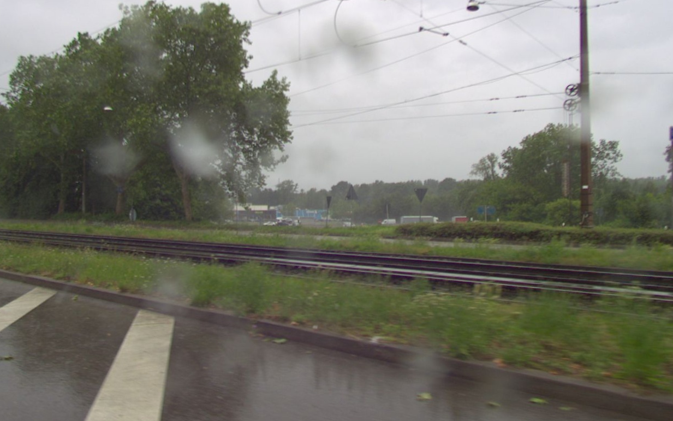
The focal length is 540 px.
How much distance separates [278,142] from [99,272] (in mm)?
33925

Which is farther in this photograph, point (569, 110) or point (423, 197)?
point (423, 197)

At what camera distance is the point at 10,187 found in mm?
63200

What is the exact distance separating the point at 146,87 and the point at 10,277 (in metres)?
38.2

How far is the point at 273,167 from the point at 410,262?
34670 millimetres

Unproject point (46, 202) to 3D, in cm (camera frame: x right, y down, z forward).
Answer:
(-3276, -84, 5943)

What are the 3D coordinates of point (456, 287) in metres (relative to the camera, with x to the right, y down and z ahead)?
(2.09, 1.31, 9.85)

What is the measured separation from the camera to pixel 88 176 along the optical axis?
188ft

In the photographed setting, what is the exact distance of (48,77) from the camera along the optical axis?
56224 millimetres

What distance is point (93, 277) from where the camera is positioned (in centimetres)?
889

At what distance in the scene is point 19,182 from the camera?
61020mm

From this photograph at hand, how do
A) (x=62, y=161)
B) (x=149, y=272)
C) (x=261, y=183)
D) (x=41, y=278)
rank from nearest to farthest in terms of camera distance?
(x=149, y=272), (x=41, y=278), (x=261, y=183), (x=62, y=161)

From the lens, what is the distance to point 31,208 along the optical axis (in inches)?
2402

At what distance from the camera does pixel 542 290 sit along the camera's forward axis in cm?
883

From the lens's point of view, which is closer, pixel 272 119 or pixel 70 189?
pixel 272 119

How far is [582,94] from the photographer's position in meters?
25.6

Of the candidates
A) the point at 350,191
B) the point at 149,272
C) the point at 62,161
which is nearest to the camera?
the point at 149,272

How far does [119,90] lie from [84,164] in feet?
66.2

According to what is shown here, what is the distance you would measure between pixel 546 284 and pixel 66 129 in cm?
4409

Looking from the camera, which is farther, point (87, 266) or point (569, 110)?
point (569, 110)

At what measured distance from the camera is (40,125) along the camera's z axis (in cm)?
5228

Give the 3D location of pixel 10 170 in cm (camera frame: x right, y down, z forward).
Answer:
(-3657, -439, 5858)

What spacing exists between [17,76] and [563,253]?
61.8 metres
